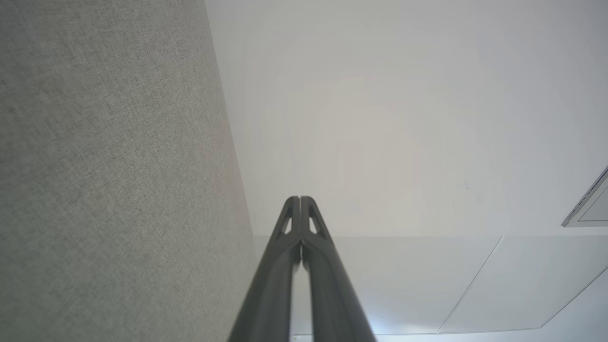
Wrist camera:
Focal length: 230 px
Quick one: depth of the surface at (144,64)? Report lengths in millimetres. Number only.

181

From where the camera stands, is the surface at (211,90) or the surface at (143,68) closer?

surface at (143,68)

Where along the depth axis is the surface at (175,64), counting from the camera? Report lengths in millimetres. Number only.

221

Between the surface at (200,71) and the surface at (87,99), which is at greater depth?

surface at (200,71)

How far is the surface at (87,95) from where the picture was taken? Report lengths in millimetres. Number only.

135

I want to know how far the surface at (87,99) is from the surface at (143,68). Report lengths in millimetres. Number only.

57

